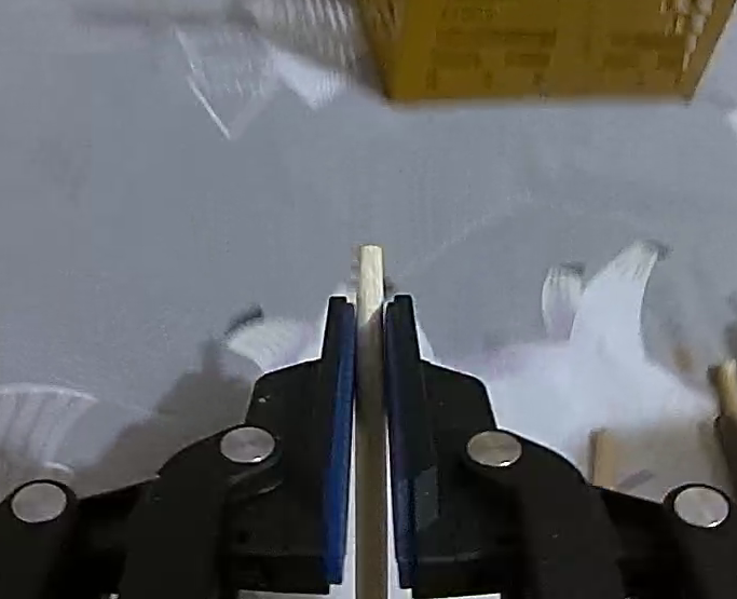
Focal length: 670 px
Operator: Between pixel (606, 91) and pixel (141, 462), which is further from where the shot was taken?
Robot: pixel (606, 91)
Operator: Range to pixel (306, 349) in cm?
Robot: 19.4 centimetres
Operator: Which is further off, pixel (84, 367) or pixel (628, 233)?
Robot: pixel (628, 233)
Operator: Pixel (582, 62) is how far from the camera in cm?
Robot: 24.9 centimetres
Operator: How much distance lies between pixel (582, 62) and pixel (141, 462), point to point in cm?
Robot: 21.8 centimetres
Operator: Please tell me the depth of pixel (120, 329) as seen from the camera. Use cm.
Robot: 18.7 centimetres
